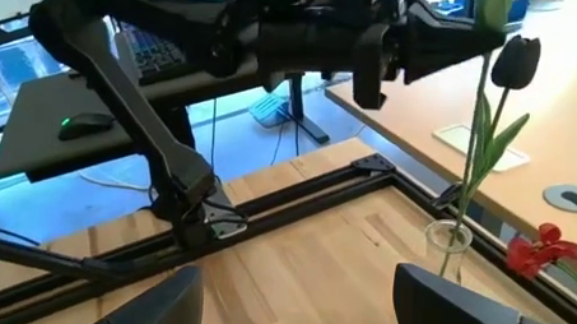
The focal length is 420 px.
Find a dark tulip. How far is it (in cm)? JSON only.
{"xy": [516, 64], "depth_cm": 32.3}
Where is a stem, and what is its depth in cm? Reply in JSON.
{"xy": [454, 235], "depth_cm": 43.9}
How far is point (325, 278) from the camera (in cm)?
59.9
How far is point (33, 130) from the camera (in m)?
0.986
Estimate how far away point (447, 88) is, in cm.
104.8
